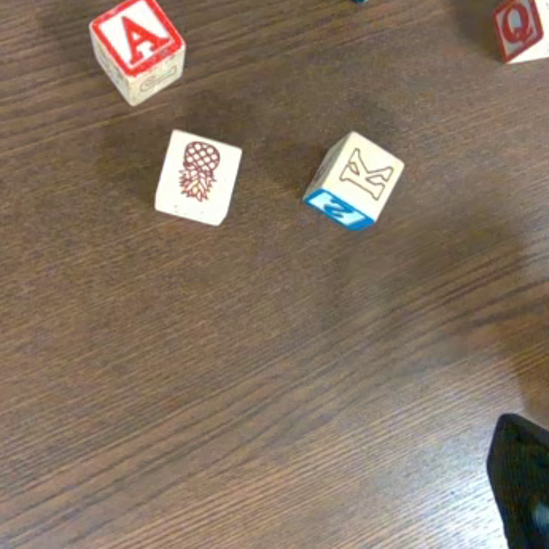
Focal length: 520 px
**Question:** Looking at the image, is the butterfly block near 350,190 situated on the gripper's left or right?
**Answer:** Right.

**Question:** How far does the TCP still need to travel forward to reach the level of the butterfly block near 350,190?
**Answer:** 5.9 in.

